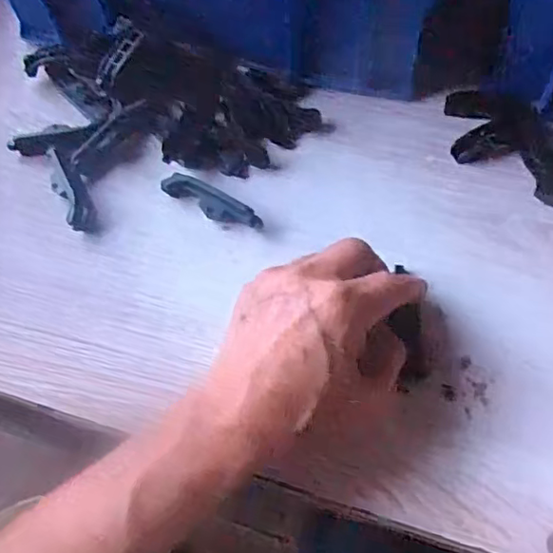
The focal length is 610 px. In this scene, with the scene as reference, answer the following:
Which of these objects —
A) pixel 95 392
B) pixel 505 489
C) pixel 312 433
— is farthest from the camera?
pixel 95 392

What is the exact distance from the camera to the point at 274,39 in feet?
1.43

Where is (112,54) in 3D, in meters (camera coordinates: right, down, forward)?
(-0.119, -0.161, 0.433)

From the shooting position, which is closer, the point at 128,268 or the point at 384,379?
the point at 384,379

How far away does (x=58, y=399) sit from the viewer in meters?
0.36

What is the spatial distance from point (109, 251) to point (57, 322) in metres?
0.06

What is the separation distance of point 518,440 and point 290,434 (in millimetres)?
133

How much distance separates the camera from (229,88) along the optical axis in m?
0.44

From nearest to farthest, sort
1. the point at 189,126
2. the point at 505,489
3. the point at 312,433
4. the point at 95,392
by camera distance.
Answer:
1. the point at 312,433
2. the point at 505,489
3. the point at 95,392
4. the point at 189,126

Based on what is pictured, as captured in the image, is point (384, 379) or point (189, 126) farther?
point (189, 126)

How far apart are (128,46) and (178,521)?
32.3 centimetres

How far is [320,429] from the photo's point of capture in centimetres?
29.9

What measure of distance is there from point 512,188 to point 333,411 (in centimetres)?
21.0

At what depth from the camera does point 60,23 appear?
449mm

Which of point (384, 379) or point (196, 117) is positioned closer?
point (384, 379)

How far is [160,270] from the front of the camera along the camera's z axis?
1.320 ft

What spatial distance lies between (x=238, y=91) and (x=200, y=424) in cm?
25.4

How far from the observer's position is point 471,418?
0.34 m

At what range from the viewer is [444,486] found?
0.33 metres

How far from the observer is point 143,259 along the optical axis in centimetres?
40.3

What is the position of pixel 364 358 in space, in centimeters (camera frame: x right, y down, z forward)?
(4.4, 4.1, 30.8)

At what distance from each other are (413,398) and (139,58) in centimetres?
30.0

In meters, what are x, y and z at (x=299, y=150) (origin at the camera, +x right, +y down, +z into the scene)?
(0.017, -0.090, 0.431)
